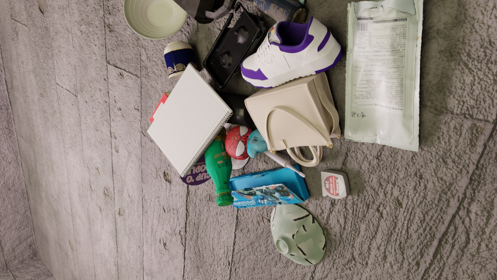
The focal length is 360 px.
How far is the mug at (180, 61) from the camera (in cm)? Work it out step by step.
Edge pixels: (171, 42), (179, 77)
Real span: about 10.1 cm
Span in the image = sqrt((179 - 171)^2 + (77 - 42)^2) = 36 px
Distance from the camera = focal length * real span / span in the image = 360 * 10.1 / 36 = 101.0 cm
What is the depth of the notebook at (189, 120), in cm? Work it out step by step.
Edge pixels: (211, 87), (163, 153)
Real span: about 21.3 cm
Span in the image = sqrt((211 - 163)^2 + (153 - 87)^2) = 82 px
Distance from the camera = focal length * real span / span in the image = 360 * 21.3 / 82 = 93.5 cm
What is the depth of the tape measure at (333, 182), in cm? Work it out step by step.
Edge pixels: (335, 170), (335, 198)
Real span: about 6.3 cm
Span in the image = 198 - 170 = 28 px
Distance from the camera = focal length * real span / span in the image = 360 * 6.3 / 28 = 81.0 cm
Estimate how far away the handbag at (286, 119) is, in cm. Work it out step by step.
Edge pixels: (284, 83), (310, 167)
Real span: about 19.2 cm
Span in the image = sqrt((310 - 284)^2 + (167 - 83)^2) = 88 px
Distance from the camera = focal length * real span / span in the image = 360 * 19.2 / 88 = 78.5 cm
